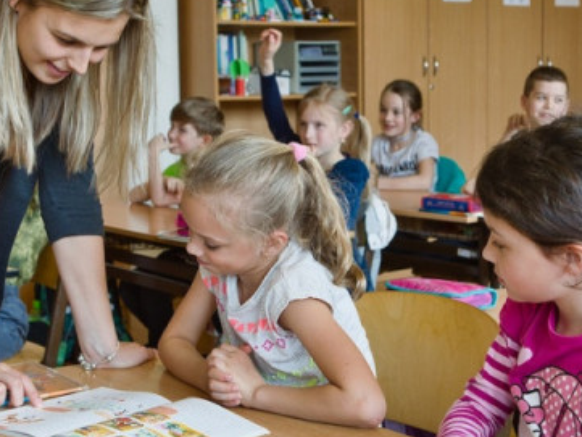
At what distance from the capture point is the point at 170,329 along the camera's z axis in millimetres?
2038

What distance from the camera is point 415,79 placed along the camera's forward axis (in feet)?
22.6

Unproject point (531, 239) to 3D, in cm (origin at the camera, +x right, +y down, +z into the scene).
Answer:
(29, 3, 146)

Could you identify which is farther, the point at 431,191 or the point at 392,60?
the point at 392,60

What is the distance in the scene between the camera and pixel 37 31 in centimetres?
171

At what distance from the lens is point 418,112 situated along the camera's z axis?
5443 millimetres

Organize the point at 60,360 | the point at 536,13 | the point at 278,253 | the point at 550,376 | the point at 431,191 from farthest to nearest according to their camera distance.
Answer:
the point at 536,13 > the point at 431,191 > the point at 60,360 > the point at 278,253 > the point at 550,376

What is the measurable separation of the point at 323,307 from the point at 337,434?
0.25 meters

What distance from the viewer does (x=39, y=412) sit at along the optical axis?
5.59ft

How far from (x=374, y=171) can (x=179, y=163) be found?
818 millimetres

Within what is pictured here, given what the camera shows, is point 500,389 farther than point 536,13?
No

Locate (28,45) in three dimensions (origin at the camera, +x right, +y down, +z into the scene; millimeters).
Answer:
(-378, -248, 1741)

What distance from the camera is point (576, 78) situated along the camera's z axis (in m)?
7.77

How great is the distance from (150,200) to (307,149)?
8.59ft

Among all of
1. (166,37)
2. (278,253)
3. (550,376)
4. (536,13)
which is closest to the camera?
(550,376)

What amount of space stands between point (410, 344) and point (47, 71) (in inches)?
30.3

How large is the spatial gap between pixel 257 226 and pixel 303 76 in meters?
4.60

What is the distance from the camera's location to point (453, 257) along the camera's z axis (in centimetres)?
426

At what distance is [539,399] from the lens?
152cm

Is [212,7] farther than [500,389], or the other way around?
[212,7]

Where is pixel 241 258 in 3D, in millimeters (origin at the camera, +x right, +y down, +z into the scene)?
(-79, 63, 1904)

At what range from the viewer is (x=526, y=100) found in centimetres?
519

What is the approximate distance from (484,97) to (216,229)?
5585 mm
